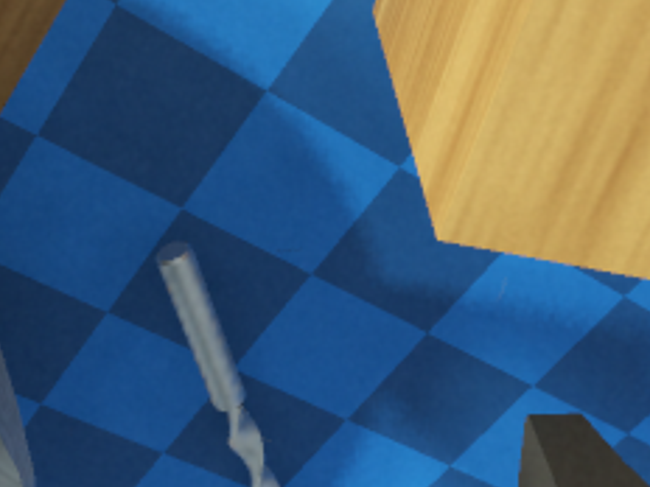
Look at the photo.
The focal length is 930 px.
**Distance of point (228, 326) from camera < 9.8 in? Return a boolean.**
True

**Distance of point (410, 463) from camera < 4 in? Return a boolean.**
False

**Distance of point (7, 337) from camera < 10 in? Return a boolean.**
True

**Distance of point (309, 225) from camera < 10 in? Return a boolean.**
True

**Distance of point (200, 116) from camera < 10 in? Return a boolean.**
True

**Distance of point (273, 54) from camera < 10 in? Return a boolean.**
True

